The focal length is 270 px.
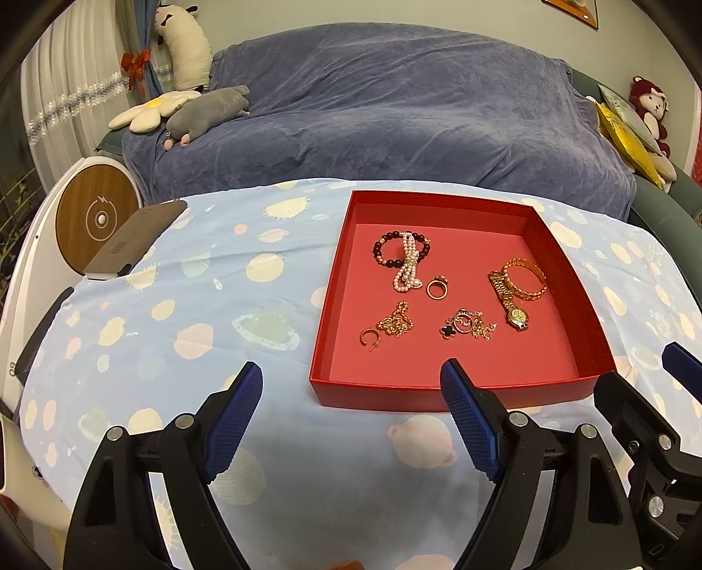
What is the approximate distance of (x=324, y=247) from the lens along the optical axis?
1.046 feet

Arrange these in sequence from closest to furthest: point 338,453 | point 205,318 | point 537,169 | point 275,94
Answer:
point 338,453 → point 205,318 → point 537,169 → point 275,94

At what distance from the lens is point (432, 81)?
875 mm

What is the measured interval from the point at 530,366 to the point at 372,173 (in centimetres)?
75.4

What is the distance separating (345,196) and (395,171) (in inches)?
18.48

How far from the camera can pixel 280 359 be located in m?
0.22

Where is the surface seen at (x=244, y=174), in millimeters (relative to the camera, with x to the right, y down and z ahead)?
(-379, -424, 838)

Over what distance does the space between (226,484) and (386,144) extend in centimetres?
87.5

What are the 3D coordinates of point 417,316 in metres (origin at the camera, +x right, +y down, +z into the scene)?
(0.059, 0.020, 0.245)

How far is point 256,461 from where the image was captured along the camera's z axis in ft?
0.53

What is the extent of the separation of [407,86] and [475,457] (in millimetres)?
1270

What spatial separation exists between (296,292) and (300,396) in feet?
0.37

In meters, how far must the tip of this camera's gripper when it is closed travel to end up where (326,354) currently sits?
0.07

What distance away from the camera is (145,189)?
858mm

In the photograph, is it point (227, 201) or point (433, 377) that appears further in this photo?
point (227, 201)

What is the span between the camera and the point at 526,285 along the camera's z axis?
10.21 inches

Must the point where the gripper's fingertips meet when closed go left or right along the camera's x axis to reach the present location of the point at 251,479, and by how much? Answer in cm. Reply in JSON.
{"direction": "left", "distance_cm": 7.2}

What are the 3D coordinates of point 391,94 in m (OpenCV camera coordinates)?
(0.164, -0.849, 0.916)

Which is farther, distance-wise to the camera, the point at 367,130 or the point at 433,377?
the point at 367,130

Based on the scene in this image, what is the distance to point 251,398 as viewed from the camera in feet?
0.32

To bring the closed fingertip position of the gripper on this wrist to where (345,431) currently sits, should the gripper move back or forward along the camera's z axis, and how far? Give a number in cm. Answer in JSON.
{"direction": "forward", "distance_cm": 4.7}

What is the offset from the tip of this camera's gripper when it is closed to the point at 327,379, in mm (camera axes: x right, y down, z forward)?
(-19, 29, 69)

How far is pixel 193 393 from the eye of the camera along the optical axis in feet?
0.65

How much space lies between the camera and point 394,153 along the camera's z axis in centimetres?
75.8

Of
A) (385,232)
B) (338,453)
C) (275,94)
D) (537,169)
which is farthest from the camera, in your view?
(275,94)

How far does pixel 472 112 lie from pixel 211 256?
1.11 meters
